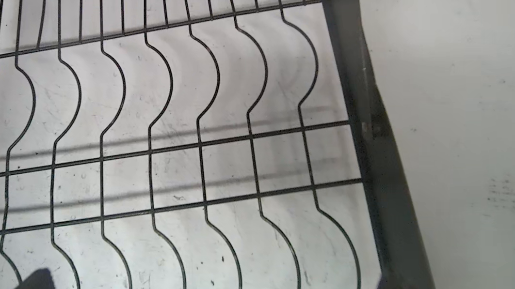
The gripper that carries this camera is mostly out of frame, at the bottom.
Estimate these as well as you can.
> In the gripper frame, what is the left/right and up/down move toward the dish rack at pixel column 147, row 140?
4.7 cm to the left, 4.6 cm down
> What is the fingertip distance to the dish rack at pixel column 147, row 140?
approx. 15.4 cm
